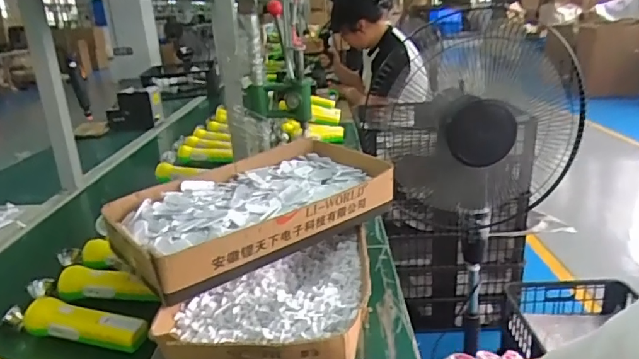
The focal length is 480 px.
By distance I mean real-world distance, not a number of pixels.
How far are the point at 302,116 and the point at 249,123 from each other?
13.4 centimetres

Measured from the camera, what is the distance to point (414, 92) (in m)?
1.81

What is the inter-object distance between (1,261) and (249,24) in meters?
0.71

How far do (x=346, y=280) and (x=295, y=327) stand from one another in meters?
0.13

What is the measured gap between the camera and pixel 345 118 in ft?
6.79

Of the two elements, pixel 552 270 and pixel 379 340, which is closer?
pixel 379 340

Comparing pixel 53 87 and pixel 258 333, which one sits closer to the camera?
pixel 258 333

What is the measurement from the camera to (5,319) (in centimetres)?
67.9

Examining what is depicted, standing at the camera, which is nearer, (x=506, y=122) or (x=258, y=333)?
(x=258, y=333)

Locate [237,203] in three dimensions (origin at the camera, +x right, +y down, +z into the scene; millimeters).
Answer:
(-127, 38, 749)

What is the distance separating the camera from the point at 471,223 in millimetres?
1091

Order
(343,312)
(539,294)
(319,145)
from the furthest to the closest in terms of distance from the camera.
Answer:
(539,294)
(319,145)
(343,312)

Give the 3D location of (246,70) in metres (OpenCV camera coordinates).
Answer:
(-0.177, -0.266, 1.167)

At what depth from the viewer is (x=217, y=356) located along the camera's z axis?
53.5 centimetres

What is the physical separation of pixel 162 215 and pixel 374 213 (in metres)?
0.33

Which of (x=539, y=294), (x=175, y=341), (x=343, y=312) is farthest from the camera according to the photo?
(x=539, y=294)

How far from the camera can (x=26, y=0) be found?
104.4 centimetres

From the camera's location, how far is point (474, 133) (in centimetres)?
86.2

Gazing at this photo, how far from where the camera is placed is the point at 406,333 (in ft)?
2.12

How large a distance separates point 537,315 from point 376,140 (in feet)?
2.57

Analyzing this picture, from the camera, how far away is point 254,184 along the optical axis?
816mm

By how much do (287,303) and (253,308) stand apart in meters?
0.05

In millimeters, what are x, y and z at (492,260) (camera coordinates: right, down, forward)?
(600, 281, 1665)
